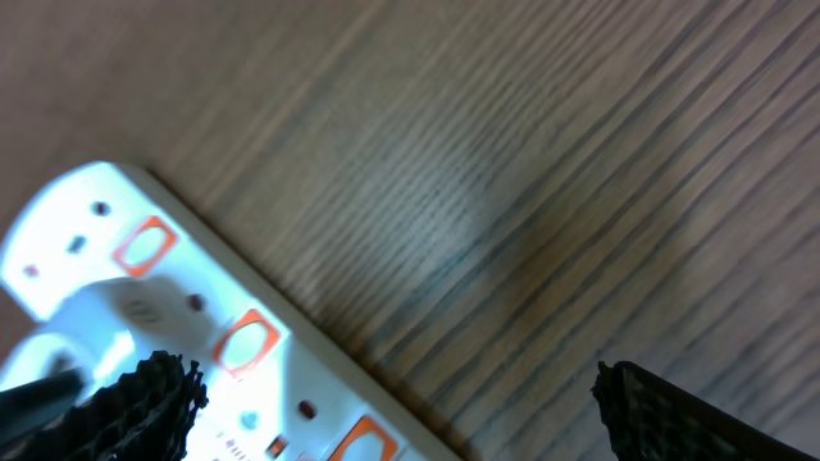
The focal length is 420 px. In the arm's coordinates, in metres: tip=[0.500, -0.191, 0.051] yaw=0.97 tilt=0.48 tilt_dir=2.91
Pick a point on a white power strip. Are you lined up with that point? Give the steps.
White power strip: pixel (300, 407)
Going straight down, the gripper lands at: (437, 323)
Error right in the image ≈ -0.044 m
Error up in the image ≈ -0.026 m
Image right, in the arm's axes = (cos(yaw), sin(yaw)) = (cos(0.97), sin(0.97)) = (0.565, 0.825)
Image up, in the arm's axes = (-sin(yaw), cos(yaw)) = (-0.825, 0.565)
Move = error right × image right + error up × image up = -0.044 × (0.565, 0.825) + (-0.026) × (-0.825, 0.565) = (-0.003, -0.051) m
Target = tip + move = (0.500, -0.191) + (-0.003, -0.051) = (0.497, -0.242) m
Length of the move = √((-0.003)² + (-0.051)²) = 0.051 m
Lined up (within 0.02 m)? 0.051 ≥ 0.02, so no
